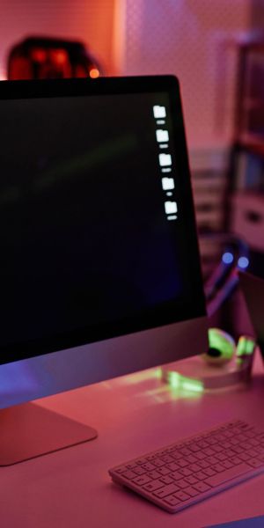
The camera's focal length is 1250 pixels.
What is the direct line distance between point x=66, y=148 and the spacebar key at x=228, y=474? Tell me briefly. The distance is about 0.62m.
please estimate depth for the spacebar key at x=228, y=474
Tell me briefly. Maybe 2.07m.
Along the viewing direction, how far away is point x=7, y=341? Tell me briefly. The depth is 2.09m.
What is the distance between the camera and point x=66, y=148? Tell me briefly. It's 2.17m away.
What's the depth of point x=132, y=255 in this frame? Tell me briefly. 2.26m, roughly.
